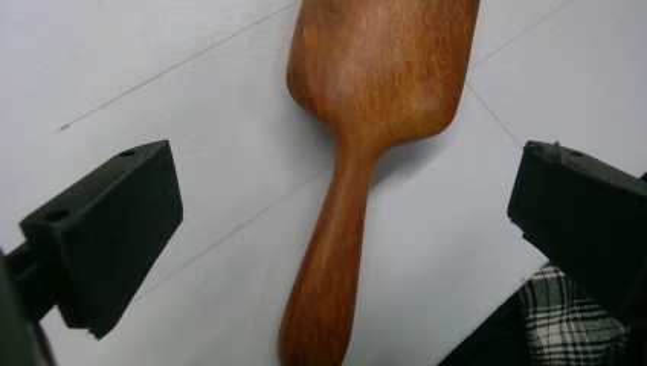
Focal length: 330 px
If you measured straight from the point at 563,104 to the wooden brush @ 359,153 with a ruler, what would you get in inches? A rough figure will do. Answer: 6
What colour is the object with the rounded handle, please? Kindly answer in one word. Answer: Brown
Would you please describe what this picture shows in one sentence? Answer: A smooth brown wooden object with a broad head and a rounded handle lies on a white surface between two black gripper fingers, with some black and white plaid fabric in the lower right corner.
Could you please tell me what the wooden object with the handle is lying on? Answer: The wooden object is lying on a flat white surface marked with thin lines.
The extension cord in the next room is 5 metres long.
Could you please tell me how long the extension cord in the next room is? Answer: 5 metres
